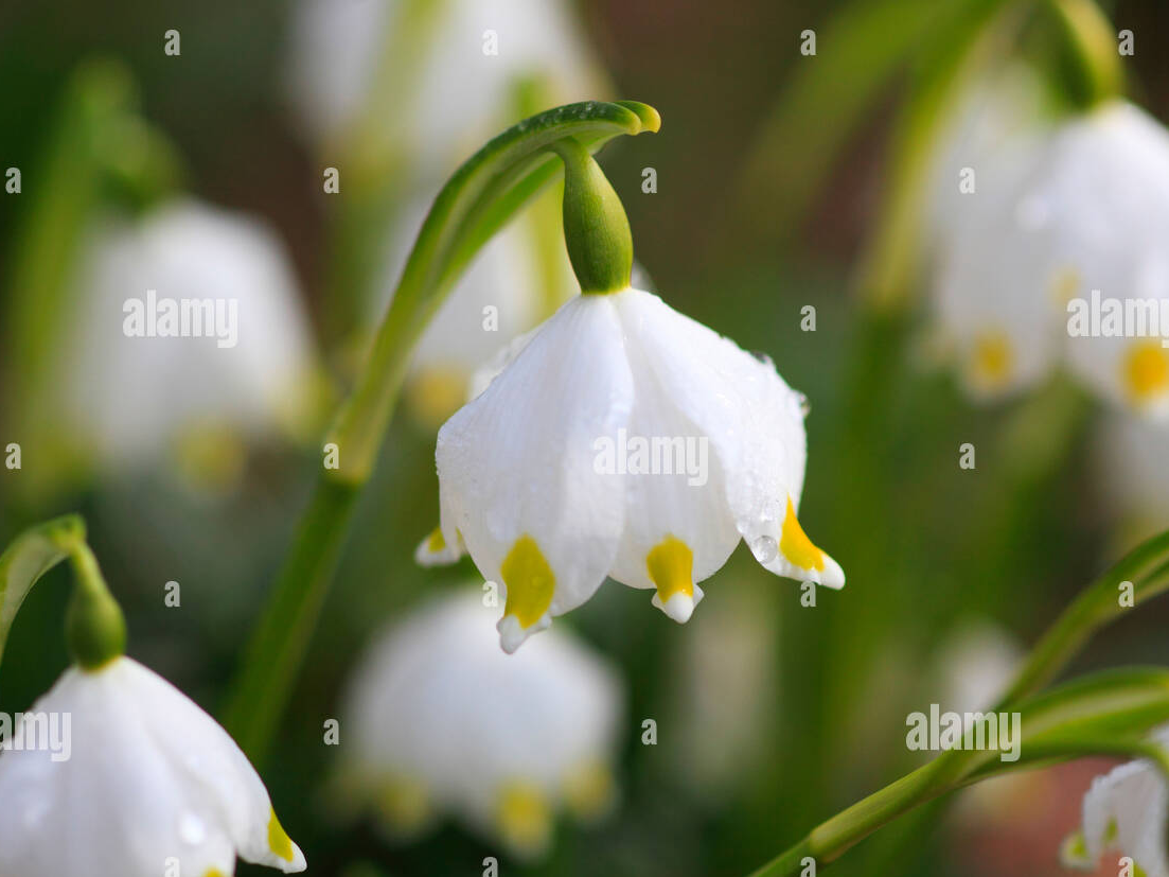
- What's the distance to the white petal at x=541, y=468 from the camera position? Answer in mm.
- 139 mm
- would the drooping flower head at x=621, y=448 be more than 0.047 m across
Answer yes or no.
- no
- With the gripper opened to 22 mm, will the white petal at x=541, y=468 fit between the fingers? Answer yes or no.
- yes
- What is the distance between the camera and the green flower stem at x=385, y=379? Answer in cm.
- 15.6 cm
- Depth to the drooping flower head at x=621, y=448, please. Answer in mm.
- 139 mm
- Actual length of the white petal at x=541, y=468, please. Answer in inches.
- 0.8 in
